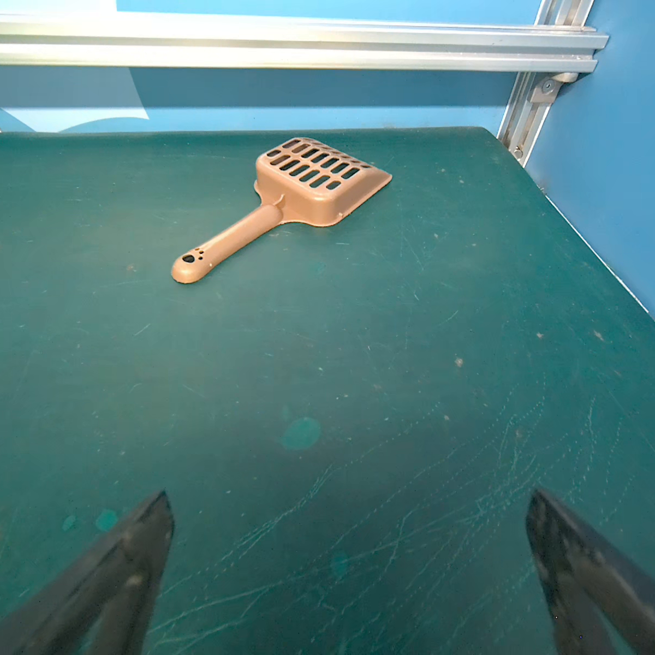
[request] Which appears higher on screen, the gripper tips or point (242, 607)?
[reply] In the picture, the gripper tips appear higher than point (242, 607).
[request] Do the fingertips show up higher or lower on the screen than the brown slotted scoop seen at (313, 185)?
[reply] In the shot, the fingertips appear lower than the brown slotted scoop seen at (313, 185).
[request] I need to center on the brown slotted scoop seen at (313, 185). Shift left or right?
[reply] Left, as far as I can tell.
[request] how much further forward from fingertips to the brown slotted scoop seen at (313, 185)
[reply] Looks like 10.0 inches.
